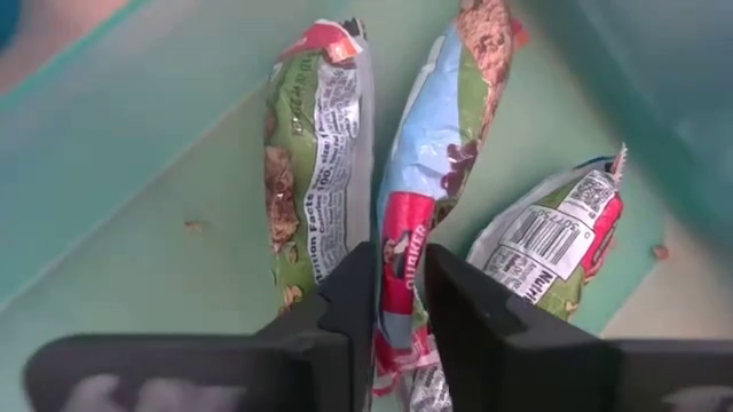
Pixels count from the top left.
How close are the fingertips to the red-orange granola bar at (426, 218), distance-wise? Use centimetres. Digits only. 2.1
